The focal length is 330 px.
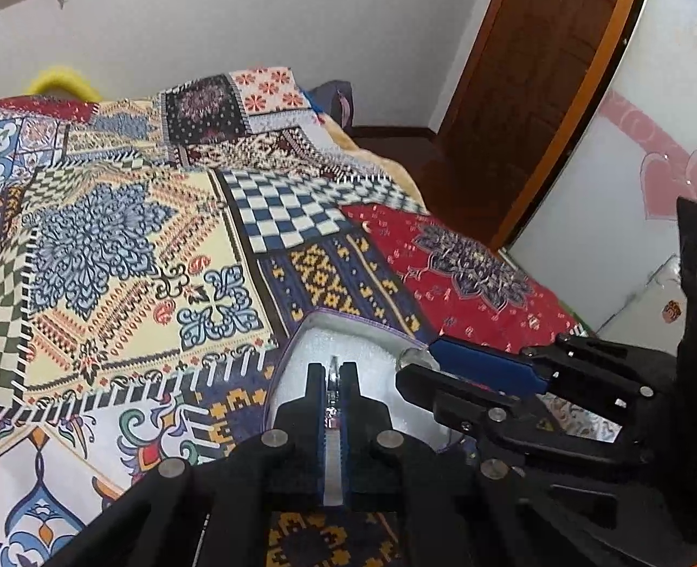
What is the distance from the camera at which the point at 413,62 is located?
4.989 ft

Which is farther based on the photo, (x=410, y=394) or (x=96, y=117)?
(x=96, y=117)

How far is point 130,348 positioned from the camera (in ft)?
0.524

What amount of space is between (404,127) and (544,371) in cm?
207.4

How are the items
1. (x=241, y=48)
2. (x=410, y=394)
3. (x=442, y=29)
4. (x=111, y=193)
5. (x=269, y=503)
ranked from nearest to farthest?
(x=269, y=503) → (x=410, y=394) → (x=111, y=193) → (x=241, y=48) → (x=442, y=29)

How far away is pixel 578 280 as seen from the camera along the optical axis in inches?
37.07

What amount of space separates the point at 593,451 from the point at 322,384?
3.68 inches

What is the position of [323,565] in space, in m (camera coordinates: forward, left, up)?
(0.112, 0.010, -0.129)

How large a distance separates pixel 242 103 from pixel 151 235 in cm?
43.0

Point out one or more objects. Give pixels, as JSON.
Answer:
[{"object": "clear ring", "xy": [333, 374]}]

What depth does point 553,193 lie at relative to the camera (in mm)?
963

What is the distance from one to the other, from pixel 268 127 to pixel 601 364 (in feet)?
1.861

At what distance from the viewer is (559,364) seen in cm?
12.4

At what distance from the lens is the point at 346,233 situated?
25.4cm

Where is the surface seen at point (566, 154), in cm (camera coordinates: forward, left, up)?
(86.3, -71.9, 42.2)

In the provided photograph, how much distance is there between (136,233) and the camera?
0.201 m

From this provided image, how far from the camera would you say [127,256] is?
18.9cm

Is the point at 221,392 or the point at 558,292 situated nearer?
the point at 221,392
